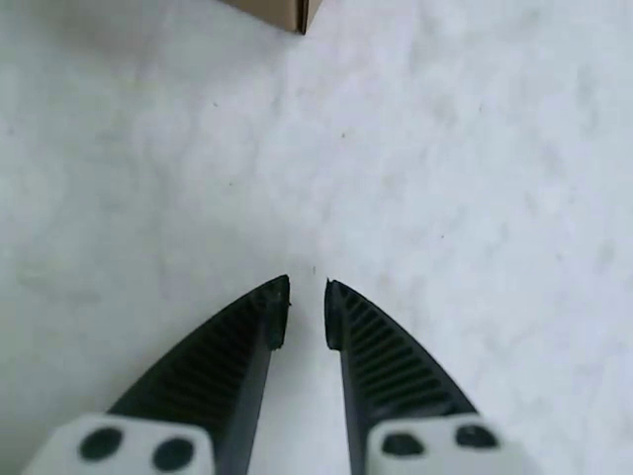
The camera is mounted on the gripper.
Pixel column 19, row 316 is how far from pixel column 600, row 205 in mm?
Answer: 197 millimetres
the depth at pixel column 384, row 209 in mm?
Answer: 151 millimetres
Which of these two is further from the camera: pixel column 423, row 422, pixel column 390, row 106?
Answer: pixel column 390, row 106
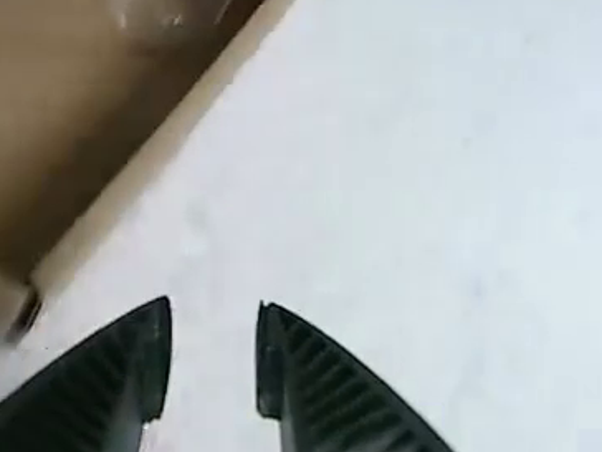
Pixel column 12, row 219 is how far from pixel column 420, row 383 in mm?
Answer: 137 millimetres
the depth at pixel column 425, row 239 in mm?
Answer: 265 millimetres
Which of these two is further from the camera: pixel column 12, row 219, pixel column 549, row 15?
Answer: pixel column 549, row 15
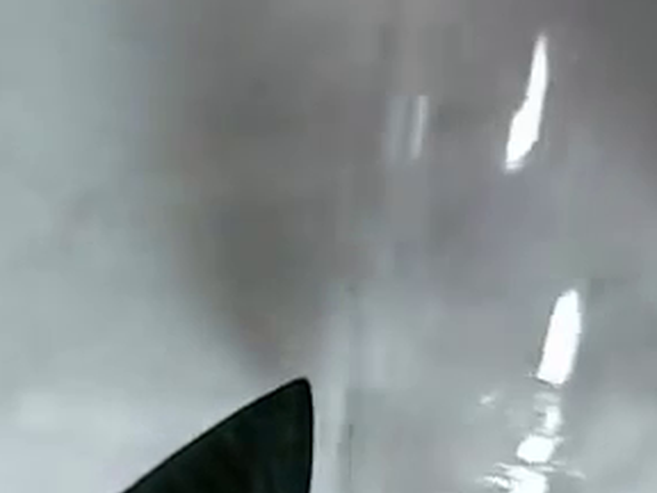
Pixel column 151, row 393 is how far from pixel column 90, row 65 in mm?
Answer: 46 millimetres
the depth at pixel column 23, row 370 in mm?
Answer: 146 millimetres
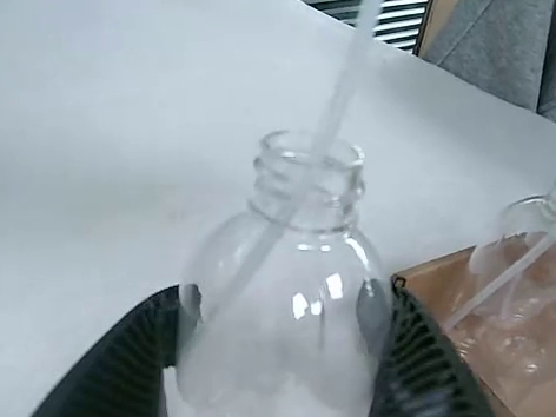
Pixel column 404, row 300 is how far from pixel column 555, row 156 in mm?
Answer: 337 millimetres
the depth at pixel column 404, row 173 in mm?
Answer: 359 millimetres
